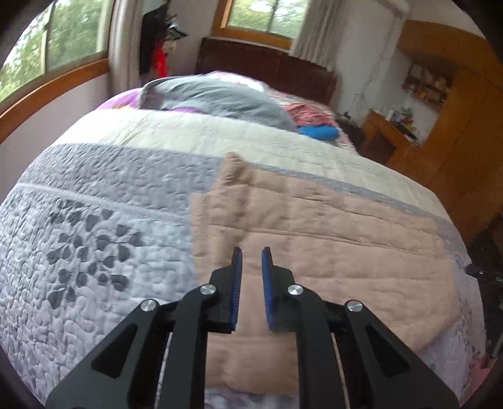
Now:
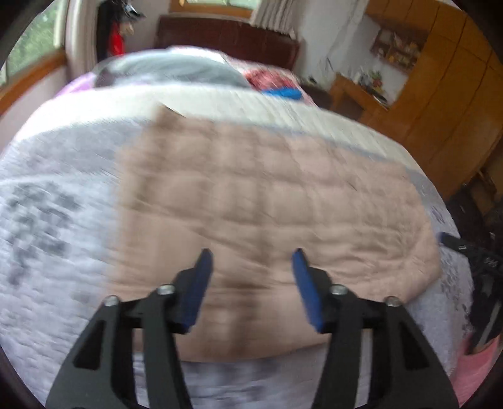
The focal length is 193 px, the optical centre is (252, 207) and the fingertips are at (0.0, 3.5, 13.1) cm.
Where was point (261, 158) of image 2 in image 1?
[325, 216]
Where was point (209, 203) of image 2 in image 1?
[286, 261]
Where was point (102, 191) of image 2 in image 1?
[168, 232]
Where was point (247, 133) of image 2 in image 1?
[310, 188]
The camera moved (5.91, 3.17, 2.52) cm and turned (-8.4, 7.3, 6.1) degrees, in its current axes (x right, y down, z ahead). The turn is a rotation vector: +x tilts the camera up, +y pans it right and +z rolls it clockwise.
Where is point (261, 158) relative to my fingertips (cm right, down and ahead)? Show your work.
In image 1: (325, 216)
Lens distortion: too large to triangulate
Depth ≈ 25.7 cm
Right of the camera ≈ 1.1 cm
Down from the camera ≈ -6.7 cm
From the fingertips = (right, down, depth) − fingertips = (1.1, -6.7, 25.7) − (0.0, 3.5, 13.1) = (1.1, -10.2, 12.6) cm
Would the fingertips close on that exact spot? no
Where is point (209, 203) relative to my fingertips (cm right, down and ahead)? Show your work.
In image 1: (286, 261)
Lens distortion: small
Without the rotation = (286, 261) rotated by (8.4, -7.3, -6.1) degrees = (264, 228)
Shift in x = 264 − 209 = 55 px
Pixels from centre = 264 − 252 = 12 px
Depth = (focal length × move right − pixels from centre × move ahead) / shift = (193 × 5.91 − 12 × 2.52) / 55 = (1140.63 − 30.24) / 55 = 1110.39 / 55 = 20.2 cm
Right of the camera ≈ -4.7 cm
Down from the camera ≈ -0.4 cm
From the fingertips = (right, down, depth) − fingertips = (-4.7, -0.4, 20.2) − (0.0, 3.5, 13.1) = (-4.7, -3.9, 7.1) cm
Would the fingertips close on that exact spot? no
